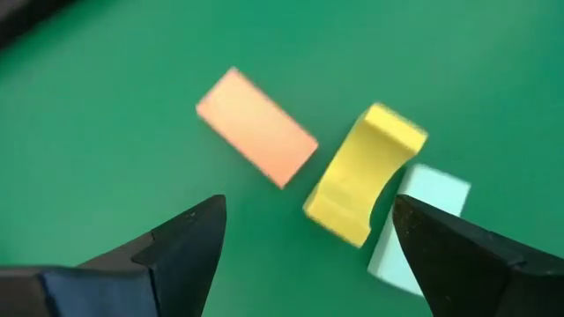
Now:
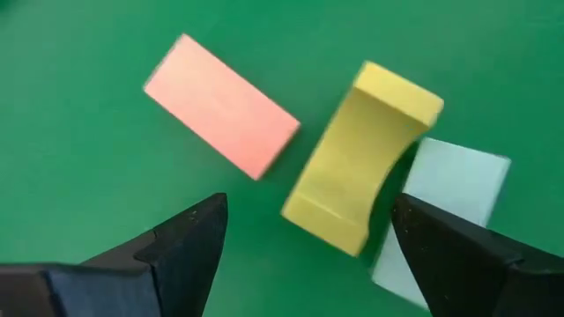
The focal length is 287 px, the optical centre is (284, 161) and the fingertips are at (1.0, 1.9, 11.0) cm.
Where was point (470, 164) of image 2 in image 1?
[446, 183]
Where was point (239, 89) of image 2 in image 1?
[273, 113]
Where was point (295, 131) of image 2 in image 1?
[315, 150]
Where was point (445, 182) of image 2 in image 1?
[427, 196]
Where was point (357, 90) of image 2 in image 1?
[365, 122]
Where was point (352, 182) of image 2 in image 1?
[359, 191]
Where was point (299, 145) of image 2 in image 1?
[316, 163]
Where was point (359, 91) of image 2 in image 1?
[366, 122]
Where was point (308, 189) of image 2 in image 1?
[326, 193]
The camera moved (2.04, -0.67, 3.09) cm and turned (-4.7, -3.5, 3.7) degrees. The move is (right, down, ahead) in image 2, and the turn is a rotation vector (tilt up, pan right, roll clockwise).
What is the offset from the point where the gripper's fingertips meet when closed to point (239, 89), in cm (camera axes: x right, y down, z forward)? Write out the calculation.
Match in image 1: (273, 113)
Lens distortion: small
Without the rotation = (273, 113) rotated by (4.7, 3.5, -3.7) degrees = (287, 89)
Disparity in x = 287 - 239 = 48 px
Pixels from centre = 287 - 284 = 3 px
Depth = (focal length · move right - pixels from centre · move ahead) / disparity = (287 · 2.04 - 3 · 3.09) / 48 = (585.48 - 9.27) / 48 = 576.21 / 48 = 12.0 cm
Right of the camera = (x - centre x) · depth / focal length = (239 - 284) · 12.0 / 287 = -1.9 cm
Down from the camera = (y - centre y) · depth / focal length = (89 - 161) · 12.0 / 287 = -3.0 cm
From the fingertips = (right, down, depth) - fingertips = (-1.9, -3.0, 12.0) - (1.0, 1.9, 11.0) = (-2.9, -4.9, 1.0) cm
Between the fingers? no
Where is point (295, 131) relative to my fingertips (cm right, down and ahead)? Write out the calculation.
Match in image 1: (315, 150)
Lens distortion: small
Without the rotation = (315, 150) rotated by (4.7, 3.5, -3.7) degrees = (332, 124)
Disparity in x = 332 - 295 = 37 px
Pixels from centre = 332 - 284 = 48 px
Depth = (focal length · move right - pixels from centre · move ahead) / disparity = (287 · 2.04 - 48 · 3.09) / 37 = (585.48 - 148.32) / 37 = 437.16 / 37 = 11.8 cm
Right of the camera = (x - centre x) · depth / focal length = (295 - 284) · 11.8 / 287 = 0.5 cm
Down from the camera = (y - centre y) · depth / focal length = (131 - 161) · 11.8 / 287 = -1.2 cm
From the fingertips = (right, down, depth) - fingertips = (0.5, -1.2, 11.8) - (1.0, 1.9, 11.0) = (-0.5, -3.1, 0.8) cm
Between the fingers? no
